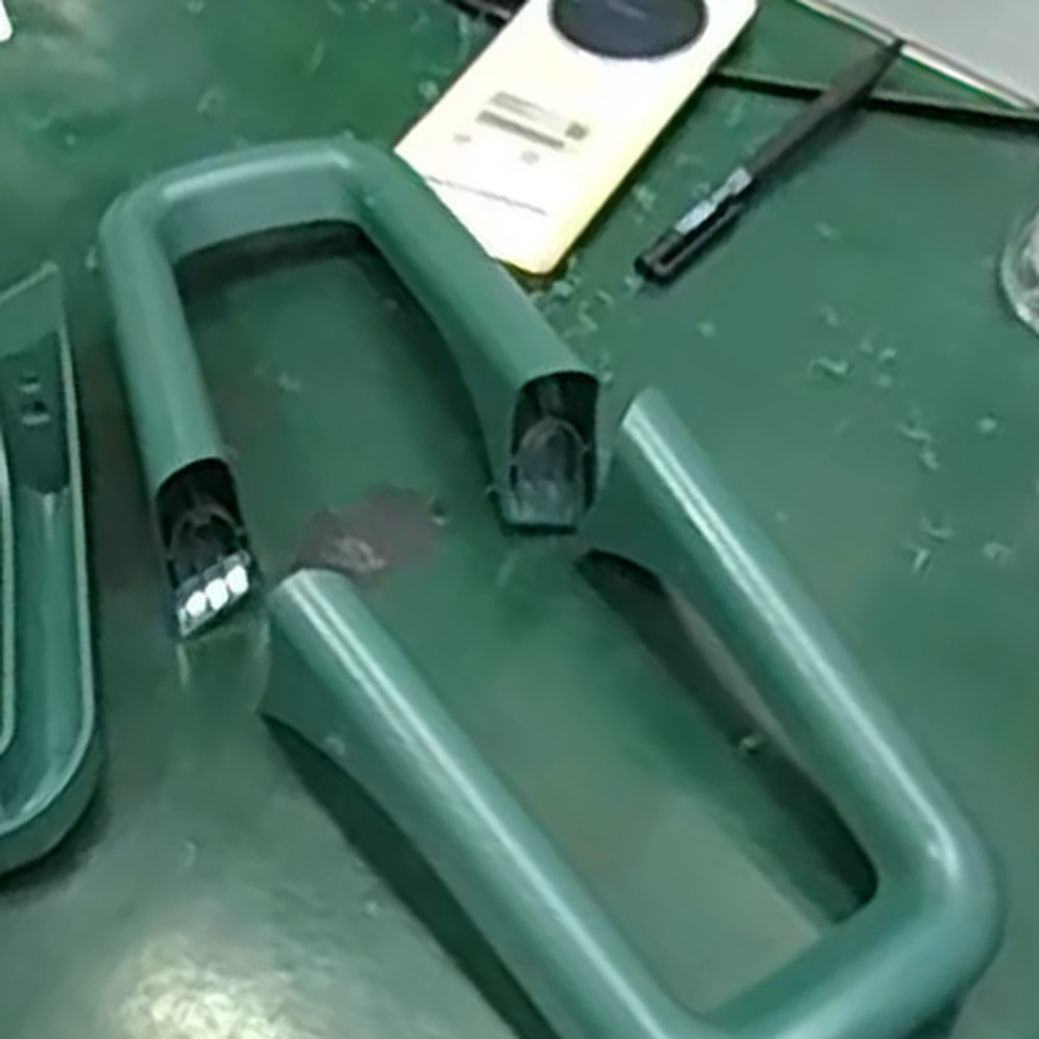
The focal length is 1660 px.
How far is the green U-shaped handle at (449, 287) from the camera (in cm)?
49.4
